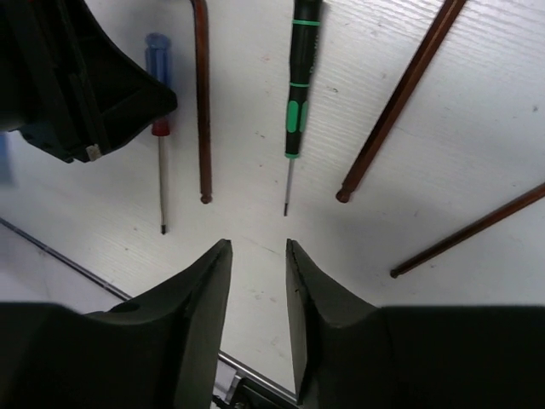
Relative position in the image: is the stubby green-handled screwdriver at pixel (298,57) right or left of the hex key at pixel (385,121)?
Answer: left
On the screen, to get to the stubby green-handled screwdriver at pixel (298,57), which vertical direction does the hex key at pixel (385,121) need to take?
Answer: up
